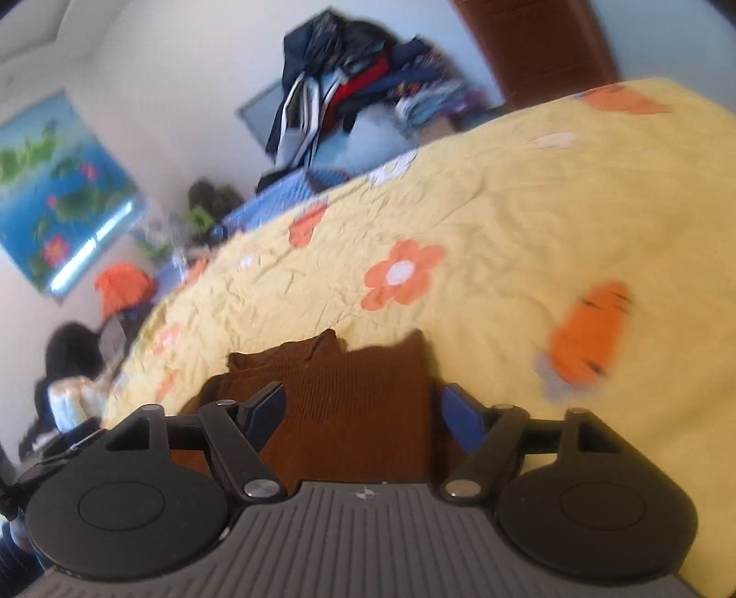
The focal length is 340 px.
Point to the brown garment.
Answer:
[350, 405]

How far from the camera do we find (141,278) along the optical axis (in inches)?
55.60

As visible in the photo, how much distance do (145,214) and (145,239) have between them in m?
0.220

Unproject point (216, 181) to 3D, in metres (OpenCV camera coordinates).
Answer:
(-1.331, -1.144, 2.736)

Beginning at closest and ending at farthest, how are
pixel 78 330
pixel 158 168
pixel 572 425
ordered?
1. pixel 572 425
2. pixel 78 330
3. pixel 158 168

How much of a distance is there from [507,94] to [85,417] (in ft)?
8.735

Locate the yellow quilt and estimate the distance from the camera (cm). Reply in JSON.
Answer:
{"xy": [529, 221], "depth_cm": 28.6}

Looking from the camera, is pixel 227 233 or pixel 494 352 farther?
pixel 227 233

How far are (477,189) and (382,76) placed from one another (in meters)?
1.661

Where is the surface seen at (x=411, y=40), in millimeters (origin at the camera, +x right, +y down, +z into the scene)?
(282, -1595, 1576)

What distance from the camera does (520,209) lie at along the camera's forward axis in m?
0.304

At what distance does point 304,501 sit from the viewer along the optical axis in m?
0.054

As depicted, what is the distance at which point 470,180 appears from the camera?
0.399m

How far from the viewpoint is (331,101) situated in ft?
5.364

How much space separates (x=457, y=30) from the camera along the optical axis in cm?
159.3

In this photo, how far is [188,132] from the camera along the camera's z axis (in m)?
2.391

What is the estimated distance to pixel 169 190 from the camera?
2558 mm

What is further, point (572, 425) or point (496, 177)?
point (496, 177)

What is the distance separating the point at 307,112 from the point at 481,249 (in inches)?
67.18
